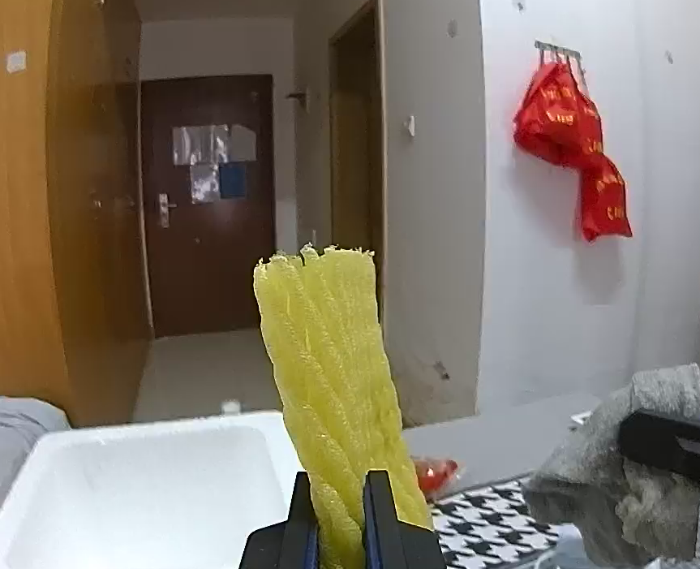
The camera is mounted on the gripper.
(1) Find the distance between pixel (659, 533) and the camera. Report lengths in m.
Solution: 0.123 m
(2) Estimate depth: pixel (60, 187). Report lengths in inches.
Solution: 52.2 in
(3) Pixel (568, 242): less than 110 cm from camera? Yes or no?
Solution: no
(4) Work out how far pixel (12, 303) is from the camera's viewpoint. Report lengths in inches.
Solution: 47.0 in
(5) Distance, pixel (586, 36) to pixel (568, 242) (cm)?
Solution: 77.2 cm
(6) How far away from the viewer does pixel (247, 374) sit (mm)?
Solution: 2974 mm
